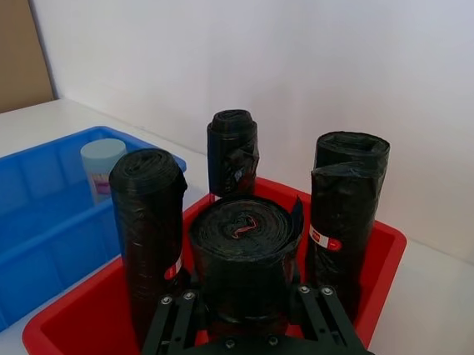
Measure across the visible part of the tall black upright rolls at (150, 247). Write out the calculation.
Actual span ≈ 3.7 cm
Endpoints: (121, 252), (180, 243)
Span in pixels = sqrt((180 - 121)^2 + (252 - 243)^2) = 60 px
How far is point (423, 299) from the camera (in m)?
0.306
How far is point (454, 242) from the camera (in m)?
0.351
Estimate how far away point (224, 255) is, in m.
0.123
